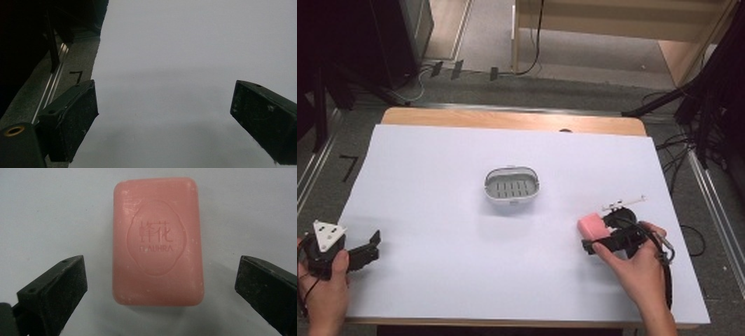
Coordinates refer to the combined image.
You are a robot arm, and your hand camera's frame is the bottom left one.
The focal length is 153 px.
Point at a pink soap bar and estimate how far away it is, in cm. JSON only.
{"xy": [157, 241], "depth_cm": 8.3}
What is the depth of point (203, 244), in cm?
11.0
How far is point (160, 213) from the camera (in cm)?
8.5
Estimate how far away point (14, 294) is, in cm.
11.9
